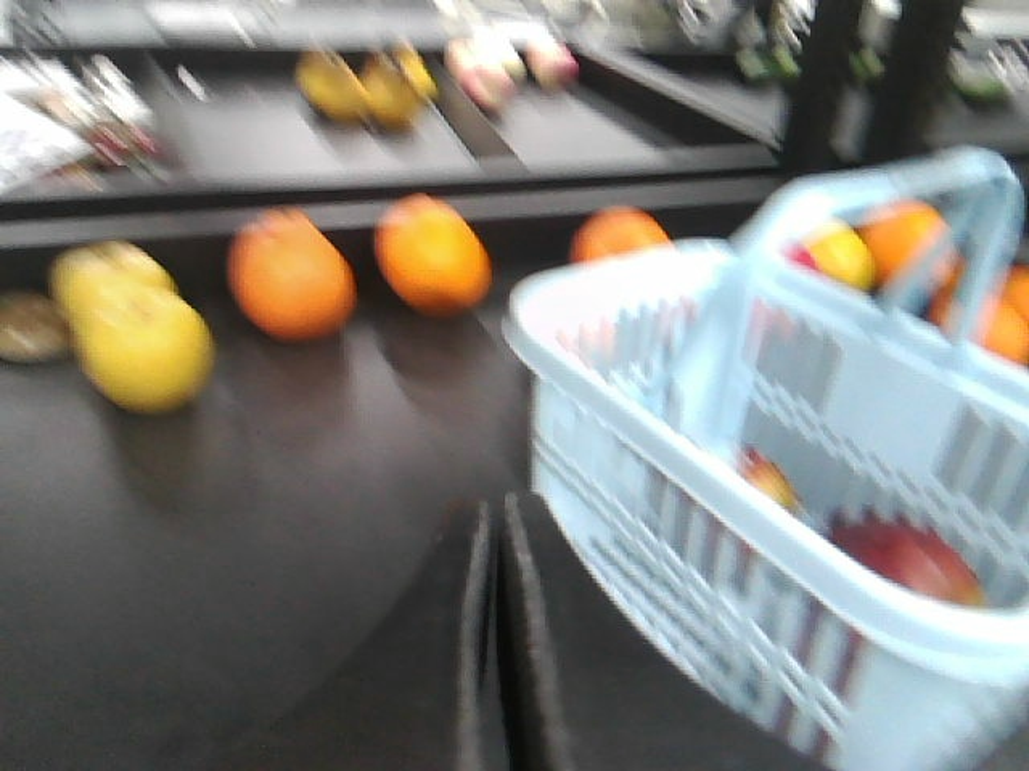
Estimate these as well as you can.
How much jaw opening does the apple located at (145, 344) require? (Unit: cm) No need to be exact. That'd be about 9 cm.
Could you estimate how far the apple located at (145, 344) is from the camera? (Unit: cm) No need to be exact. About 55 cm.
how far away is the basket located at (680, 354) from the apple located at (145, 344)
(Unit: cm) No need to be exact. 37 cm
